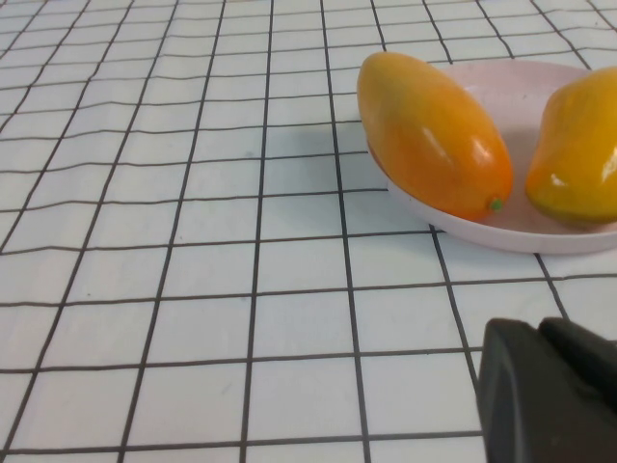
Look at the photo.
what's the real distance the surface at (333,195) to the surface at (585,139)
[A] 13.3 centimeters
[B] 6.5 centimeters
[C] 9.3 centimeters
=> A
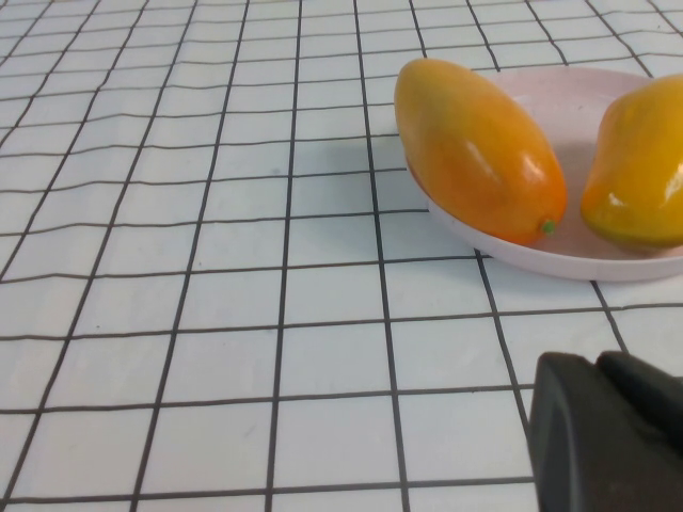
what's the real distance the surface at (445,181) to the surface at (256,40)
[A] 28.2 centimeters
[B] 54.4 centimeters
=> A
